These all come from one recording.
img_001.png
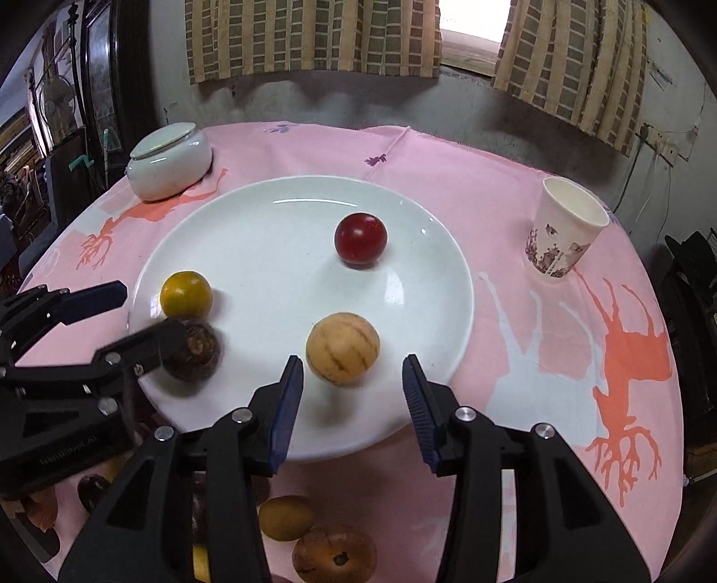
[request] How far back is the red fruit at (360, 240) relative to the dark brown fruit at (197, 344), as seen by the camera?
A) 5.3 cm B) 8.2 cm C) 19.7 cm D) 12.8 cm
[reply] A)
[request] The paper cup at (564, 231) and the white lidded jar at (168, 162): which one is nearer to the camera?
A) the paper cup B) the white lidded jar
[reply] A)
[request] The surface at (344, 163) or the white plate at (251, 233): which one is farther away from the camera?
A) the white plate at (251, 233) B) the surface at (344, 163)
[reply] B)
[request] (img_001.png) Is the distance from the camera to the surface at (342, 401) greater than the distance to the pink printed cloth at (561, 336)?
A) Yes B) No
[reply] B)
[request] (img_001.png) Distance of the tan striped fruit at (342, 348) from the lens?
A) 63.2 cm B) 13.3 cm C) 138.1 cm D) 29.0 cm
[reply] B)
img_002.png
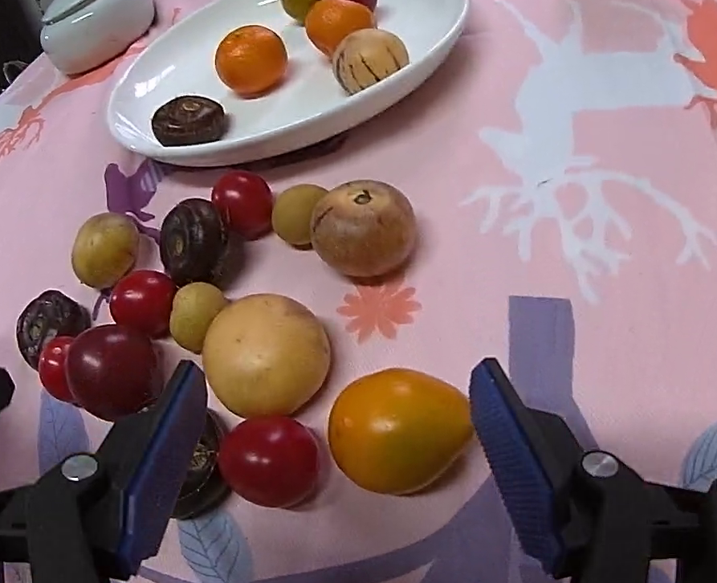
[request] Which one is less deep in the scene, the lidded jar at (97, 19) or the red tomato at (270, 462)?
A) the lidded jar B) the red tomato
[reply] B)
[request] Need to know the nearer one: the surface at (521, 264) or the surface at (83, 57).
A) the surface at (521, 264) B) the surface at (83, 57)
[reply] A)
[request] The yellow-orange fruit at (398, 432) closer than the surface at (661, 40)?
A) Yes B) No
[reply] A)
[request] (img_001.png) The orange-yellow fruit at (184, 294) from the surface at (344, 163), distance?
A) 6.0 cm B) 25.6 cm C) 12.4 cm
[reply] B)
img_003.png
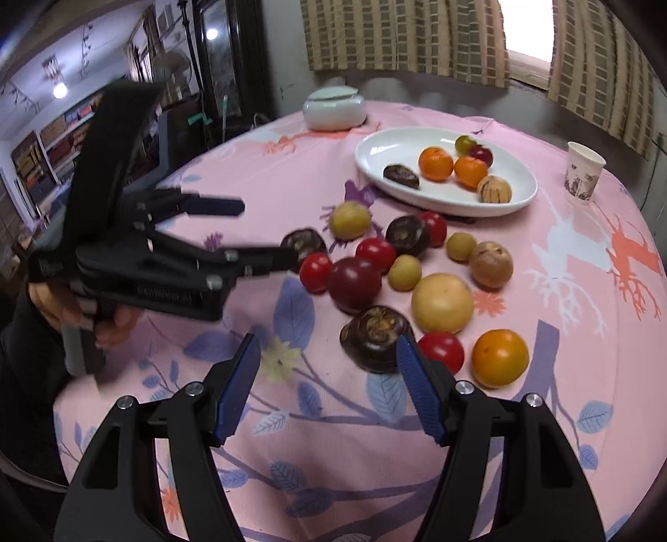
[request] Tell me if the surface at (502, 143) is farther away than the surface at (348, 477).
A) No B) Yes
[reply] B)
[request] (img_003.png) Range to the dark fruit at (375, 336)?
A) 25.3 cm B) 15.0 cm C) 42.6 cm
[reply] B)
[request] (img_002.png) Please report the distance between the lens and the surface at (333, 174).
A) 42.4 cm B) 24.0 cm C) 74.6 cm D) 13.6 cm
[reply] B)
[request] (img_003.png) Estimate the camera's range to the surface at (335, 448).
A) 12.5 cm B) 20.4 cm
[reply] A)
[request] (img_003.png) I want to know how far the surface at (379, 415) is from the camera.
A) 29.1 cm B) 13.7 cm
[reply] B)
